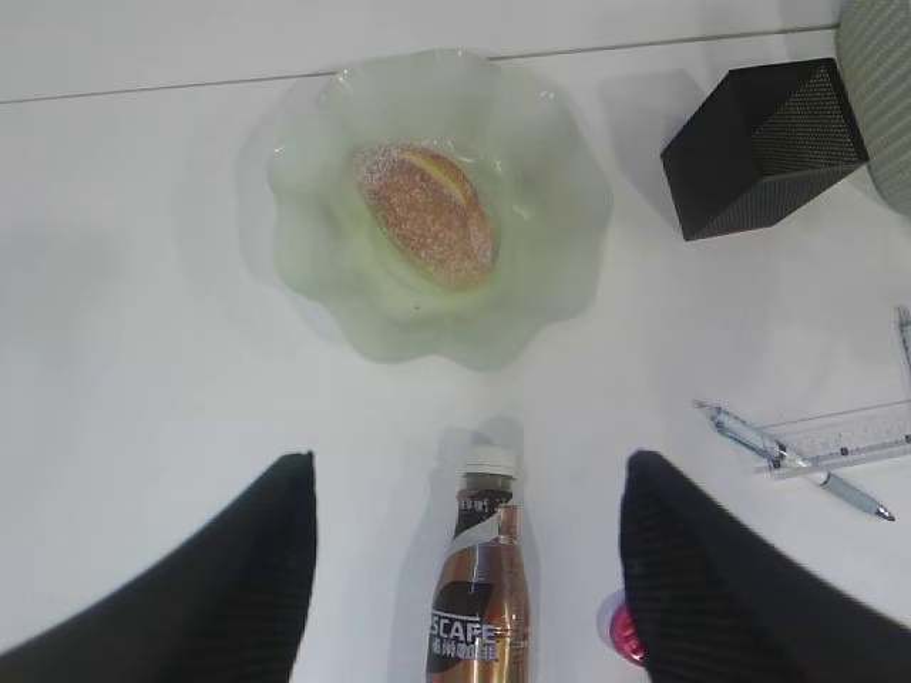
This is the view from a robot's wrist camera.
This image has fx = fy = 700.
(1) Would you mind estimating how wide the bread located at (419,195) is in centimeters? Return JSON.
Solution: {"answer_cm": 6.1}
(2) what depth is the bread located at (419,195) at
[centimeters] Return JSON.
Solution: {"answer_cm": 42.8}
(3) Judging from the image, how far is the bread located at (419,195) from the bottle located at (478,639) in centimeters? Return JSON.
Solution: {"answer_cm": 25.6}
